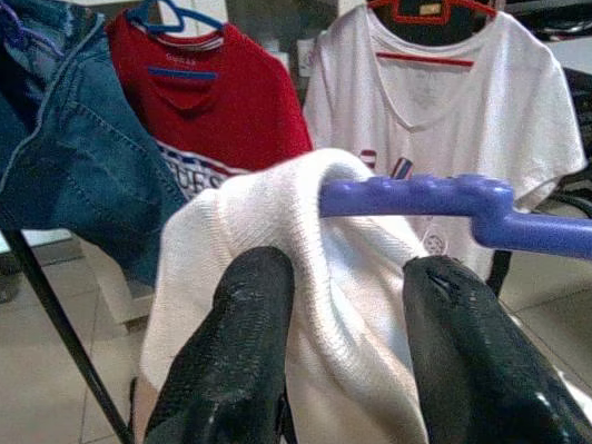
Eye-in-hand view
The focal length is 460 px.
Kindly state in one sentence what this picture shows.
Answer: The picture shows a gripper with black fingers close to a white garment and a purple hanger, with several other items of clothing hanging in the background.
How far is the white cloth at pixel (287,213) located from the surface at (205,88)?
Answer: approx. 49.1 cm
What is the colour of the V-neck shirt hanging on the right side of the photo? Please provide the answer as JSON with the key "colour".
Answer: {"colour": "white"}
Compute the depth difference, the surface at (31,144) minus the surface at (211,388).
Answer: approx. 43.0 cm
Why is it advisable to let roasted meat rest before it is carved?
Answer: Resting allows the meat to retain more of its juices when it is carved.
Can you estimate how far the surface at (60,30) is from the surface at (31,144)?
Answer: approx. 13.9 cm
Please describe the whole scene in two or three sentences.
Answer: Two black gripper fingers are in the foreground, in front of a white garment that is draped near a purple plastic hanger. Behind them, a red shirt and a white shirt hang on plastic hangers, with a blue denim item at the left. The floor is covered with light-coloured tiles.
